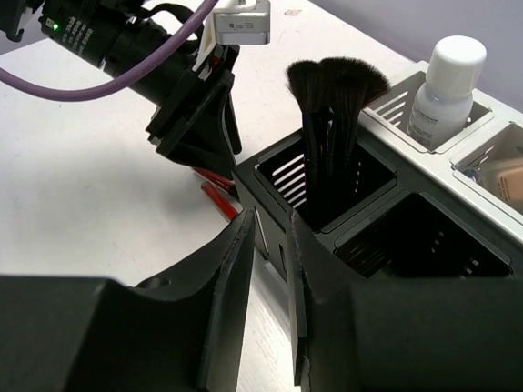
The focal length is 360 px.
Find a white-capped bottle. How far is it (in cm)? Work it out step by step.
Position in the image: (443, 101)
Endpoints: (425, 83), (472, 102)
Size in pixels = √((472 - 425)² + (102 - 83)²) = 51 px
Actual size ≈ 3.9 cm
Distance from the camera = focal length · actual size / size in pixels = 360 · 3.9 / 51 = 27.5 cm
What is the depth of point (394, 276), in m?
0.323
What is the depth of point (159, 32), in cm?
29.3
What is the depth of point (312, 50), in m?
0.595
